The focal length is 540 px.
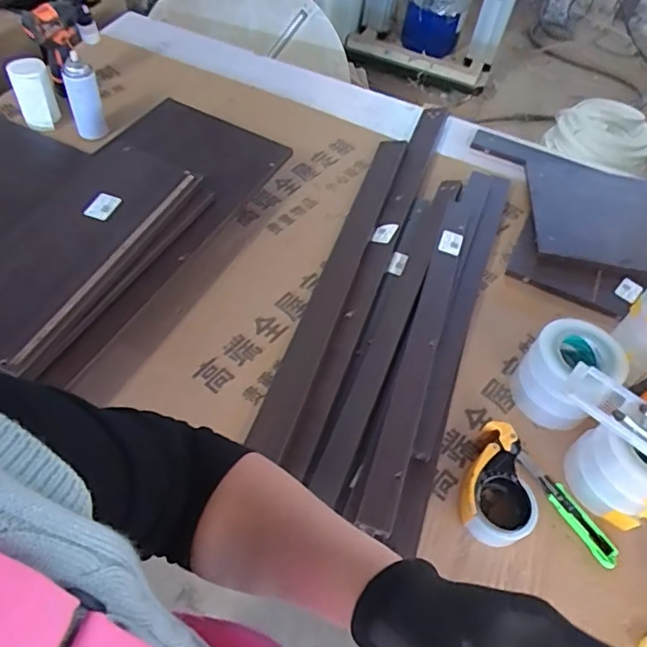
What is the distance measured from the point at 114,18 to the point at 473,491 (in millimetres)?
1742

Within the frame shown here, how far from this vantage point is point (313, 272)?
3.508ft

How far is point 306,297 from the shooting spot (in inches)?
40.98

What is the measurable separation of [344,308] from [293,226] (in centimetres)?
25.7

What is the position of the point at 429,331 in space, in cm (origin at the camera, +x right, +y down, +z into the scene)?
(18.8, 1.5, 96.3)

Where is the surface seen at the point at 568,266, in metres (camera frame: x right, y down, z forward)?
(0.516, -0.120, 1.143)

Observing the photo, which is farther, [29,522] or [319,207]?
[319,207]

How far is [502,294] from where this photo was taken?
1.099 m

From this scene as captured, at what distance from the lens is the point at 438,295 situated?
3.376 ft

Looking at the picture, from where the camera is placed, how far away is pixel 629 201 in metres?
1.305

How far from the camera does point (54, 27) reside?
3.948 ft

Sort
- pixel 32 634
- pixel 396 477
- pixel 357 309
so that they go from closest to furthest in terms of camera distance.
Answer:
pixel 32 634 < pixel 396 477 < pixel 357 309

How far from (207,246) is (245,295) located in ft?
0.389

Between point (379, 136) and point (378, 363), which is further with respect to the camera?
point (379, 136)

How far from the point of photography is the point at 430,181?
126.6 centimetres

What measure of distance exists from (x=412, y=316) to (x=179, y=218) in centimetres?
46.9

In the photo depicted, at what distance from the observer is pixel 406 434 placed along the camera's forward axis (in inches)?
32.01

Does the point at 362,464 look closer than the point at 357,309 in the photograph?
Yes

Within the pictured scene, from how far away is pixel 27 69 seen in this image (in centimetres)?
115.9

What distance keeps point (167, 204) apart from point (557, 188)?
91.2 cm

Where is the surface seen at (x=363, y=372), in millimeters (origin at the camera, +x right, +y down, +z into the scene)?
(67, 83, 915)

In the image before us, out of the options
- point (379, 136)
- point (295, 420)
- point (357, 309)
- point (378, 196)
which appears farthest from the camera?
point (379, 136)

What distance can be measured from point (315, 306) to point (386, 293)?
14.2cm
